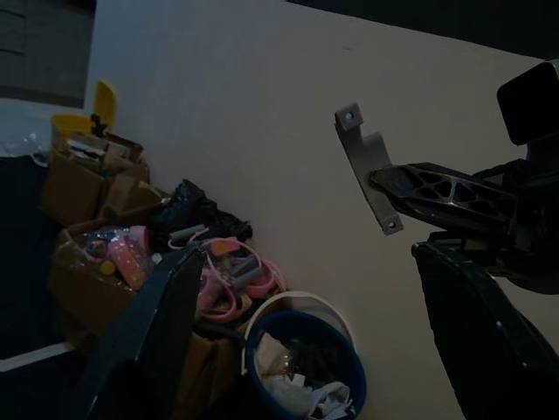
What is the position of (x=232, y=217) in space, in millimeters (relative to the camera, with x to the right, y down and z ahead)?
(-172, 38, 1173)

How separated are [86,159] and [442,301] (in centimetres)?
141.1

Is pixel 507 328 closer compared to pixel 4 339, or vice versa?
pixel 507 328

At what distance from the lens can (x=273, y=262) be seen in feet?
3.664

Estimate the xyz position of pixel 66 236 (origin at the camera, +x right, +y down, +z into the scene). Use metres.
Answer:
(-0.530, 0.076, 0.857)

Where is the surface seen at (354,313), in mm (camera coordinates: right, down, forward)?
(185, 290, 958)

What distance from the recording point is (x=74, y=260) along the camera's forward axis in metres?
0.836

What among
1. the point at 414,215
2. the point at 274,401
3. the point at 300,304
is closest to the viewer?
the point at 414,215

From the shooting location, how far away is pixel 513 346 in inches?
2.65

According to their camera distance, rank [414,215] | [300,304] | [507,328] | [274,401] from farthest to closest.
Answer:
[300,304], [274,401], [414,215], [507,328]

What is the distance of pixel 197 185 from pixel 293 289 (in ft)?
1.757

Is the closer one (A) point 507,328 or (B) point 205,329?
(A) point 507,328

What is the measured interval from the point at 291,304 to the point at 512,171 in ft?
2.796

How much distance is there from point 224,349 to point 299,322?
0.251 metres

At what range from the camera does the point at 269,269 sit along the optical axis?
0.995 meters

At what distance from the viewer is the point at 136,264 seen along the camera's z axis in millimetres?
817

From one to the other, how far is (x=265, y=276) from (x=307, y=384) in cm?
29.1

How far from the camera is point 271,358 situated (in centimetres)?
90.8

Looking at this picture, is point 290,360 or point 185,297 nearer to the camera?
point 185,297

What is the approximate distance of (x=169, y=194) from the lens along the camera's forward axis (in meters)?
1.377

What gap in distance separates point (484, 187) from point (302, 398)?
754mm

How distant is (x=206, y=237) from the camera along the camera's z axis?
40.41 inches

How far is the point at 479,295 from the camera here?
79mm
